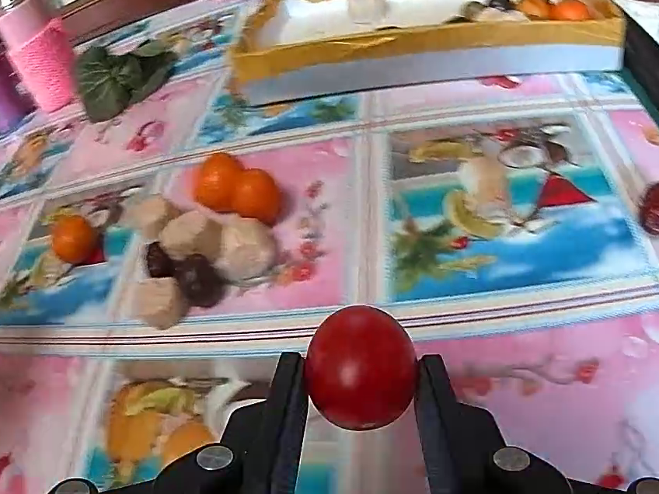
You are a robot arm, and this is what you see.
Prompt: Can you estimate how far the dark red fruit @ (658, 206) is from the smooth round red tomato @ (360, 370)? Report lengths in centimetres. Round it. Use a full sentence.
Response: The dark red fruit @ (658, 206) lies at a distance from the smooth round red tomato @ (360, 370) of about 17 cm.

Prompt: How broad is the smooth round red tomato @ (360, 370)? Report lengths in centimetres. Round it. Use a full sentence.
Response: Edge to edge, the smooth round red tomato @ (360, 370) spans 3 cm.

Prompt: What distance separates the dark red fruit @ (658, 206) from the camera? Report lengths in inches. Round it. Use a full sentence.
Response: The range from the camera to the dark red fruit @ (658, 206) is 8 in.

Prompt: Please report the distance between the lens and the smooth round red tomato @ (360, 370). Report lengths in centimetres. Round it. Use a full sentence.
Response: From the viewpoint of this photo, the smooth round red tomato @ (360, 370) is 11 cm away.

